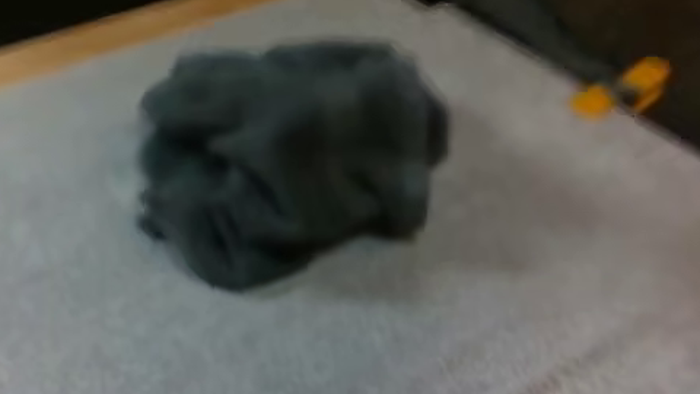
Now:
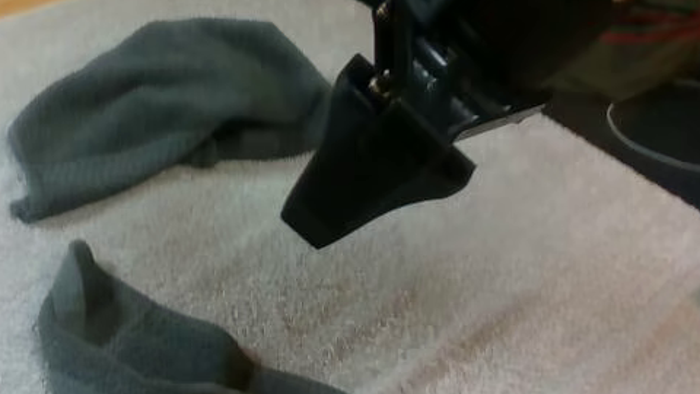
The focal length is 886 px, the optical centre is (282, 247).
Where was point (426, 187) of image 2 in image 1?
moved
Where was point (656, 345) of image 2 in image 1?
out of view
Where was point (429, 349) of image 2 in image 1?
[544, 366]
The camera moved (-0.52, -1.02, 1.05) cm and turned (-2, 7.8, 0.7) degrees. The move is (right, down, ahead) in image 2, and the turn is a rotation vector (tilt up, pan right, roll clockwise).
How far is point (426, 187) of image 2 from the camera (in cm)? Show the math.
Same point in image 1: it moved, so can't triangulate
Estimated depth ≈ 30.7 cm
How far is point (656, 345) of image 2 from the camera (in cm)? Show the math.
Same point in image 1: out of view, so can't triangulate
Estimated depth ≈ 51.6 cm
